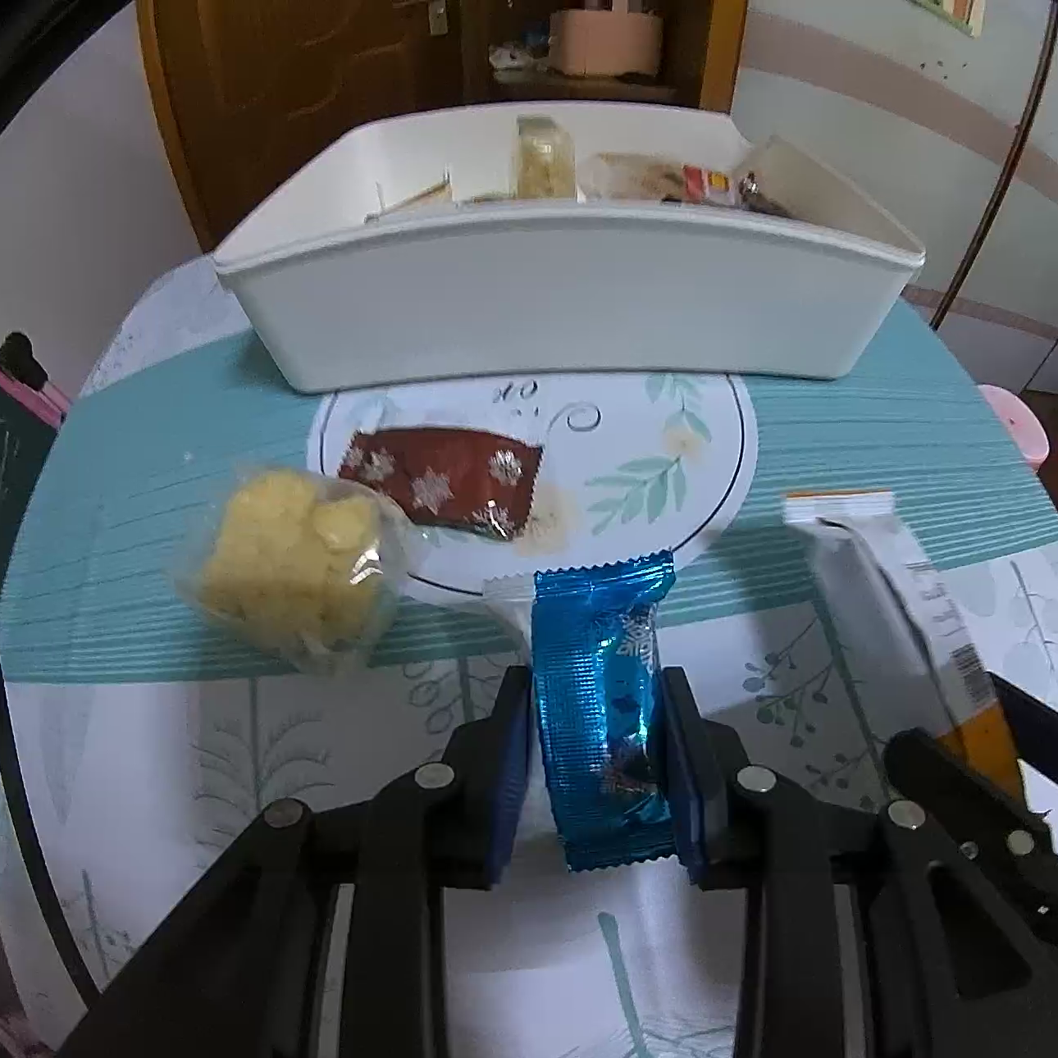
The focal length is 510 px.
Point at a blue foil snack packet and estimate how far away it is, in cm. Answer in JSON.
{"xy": [591, 620], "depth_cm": 11.3}
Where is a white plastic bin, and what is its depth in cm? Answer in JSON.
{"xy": [518, 286], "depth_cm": 17.4}
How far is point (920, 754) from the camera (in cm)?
10.2
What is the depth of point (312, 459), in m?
0.197
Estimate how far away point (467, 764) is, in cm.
8.4
